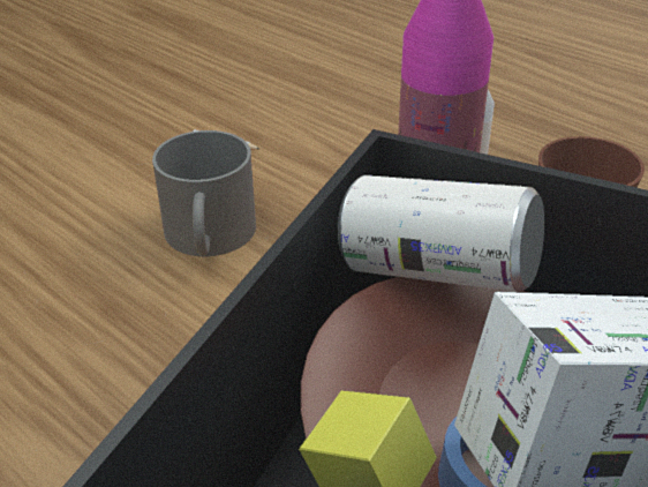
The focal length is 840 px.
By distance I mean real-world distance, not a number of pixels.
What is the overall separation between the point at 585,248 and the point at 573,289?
0.124 feet

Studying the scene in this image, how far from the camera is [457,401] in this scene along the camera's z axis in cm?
53.0

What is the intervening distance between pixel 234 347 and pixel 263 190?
1.319ft

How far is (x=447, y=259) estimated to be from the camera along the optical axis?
52.8 centimetres

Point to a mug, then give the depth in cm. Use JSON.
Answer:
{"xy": [205, 197], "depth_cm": 74.8}

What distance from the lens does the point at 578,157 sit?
802 millimetres

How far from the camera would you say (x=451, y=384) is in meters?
0.54

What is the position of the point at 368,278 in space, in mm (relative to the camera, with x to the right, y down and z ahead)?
(36, 29, 692)

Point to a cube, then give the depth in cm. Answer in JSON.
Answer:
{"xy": [370, 451], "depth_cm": 40.8}

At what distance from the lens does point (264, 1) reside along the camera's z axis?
128.6cm

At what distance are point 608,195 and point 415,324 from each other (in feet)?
0.51

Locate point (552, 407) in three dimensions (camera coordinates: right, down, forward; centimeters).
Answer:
(10.5, 7.6, 39.0)

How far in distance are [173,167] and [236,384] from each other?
1.169 ft

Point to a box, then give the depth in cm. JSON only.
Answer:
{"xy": [604, 399], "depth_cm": 39.7}

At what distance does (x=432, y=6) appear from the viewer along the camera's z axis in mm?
691

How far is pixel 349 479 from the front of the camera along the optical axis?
423 millimetres

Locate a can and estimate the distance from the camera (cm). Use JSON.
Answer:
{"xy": [443, 231], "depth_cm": 52.5}

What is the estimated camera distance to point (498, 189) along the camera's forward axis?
0.53m
